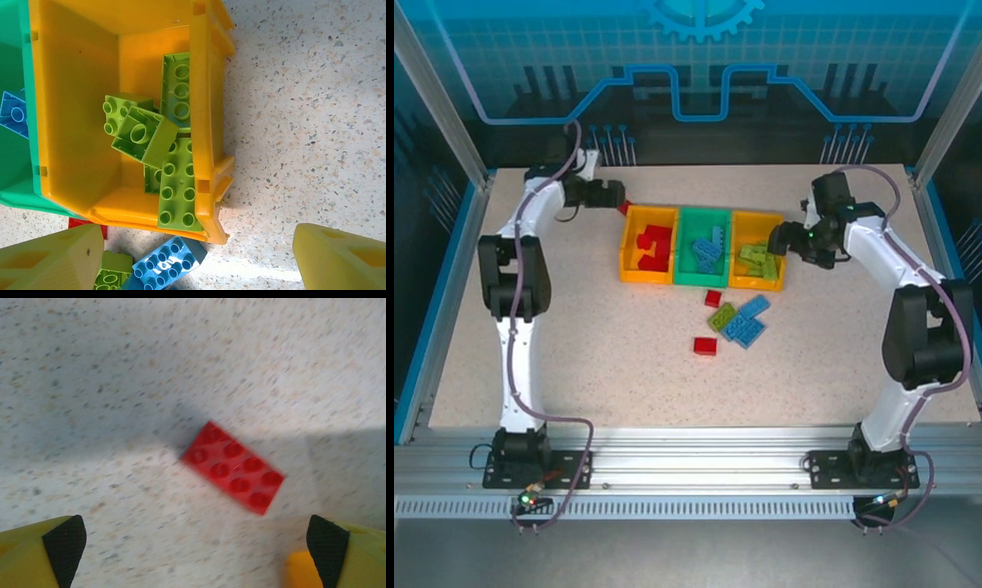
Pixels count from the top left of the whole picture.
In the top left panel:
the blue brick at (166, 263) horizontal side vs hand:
left
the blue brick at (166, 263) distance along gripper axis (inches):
2.8
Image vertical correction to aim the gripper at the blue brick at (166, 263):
down
